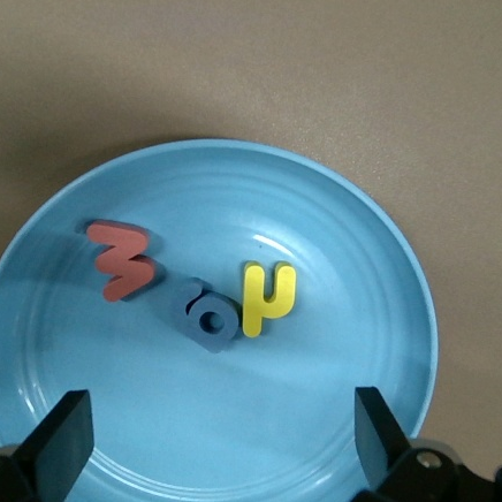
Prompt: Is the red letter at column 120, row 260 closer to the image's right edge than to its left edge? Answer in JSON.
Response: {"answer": "no"}

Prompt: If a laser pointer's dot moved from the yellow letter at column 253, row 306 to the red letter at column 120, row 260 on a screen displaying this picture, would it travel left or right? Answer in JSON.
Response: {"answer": "left"}

